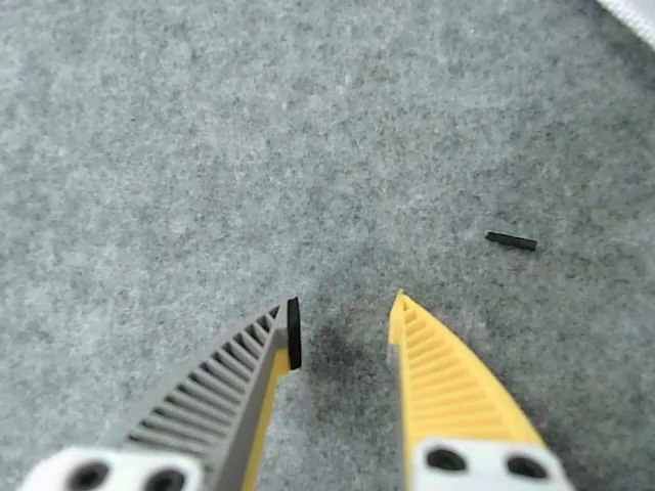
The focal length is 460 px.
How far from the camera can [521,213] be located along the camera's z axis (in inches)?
5.05

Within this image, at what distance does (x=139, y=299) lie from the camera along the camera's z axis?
14.1 centimetres

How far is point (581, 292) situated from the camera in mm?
124

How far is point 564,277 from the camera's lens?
125mm

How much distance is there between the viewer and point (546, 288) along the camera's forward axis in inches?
4.94

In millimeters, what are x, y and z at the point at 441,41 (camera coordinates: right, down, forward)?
(37, -59, 137)

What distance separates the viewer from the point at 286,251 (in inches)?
5.36

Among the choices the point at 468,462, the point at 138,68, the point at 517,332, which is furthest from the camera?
the point at 138,68

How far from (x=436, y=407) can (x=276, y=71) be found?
0.106 m

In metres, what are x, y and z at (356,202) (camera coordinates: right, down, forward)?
(0.012, -0.011, 0.135)

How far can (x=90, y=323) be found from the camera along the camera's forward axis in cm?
14.2

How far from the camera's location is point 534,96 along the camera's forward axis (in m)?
0.131

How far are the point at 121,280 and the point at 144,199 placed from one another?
2.6 centimetres

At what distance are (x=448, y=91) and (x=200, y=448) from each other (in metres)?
0.113

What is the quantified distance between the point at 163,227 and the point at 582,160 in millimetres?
122

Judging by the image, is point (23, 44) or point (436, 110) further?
point (23, 44)

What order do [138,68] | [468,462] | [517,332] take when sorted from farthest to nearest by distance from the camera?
1. [138,68]
2. [517,332]
3. [468,462]

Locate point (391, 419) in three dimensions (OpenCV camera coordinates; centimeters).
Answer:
(2.1, 4.9, 12.7)

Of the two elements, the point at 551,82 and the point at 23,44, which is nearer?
the point at 551,82

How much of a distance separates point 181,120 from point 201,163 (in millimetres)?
16

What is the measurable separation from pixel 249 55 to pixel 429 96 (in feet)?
0.187

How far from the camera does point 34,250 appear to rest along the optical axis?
5.82 inches
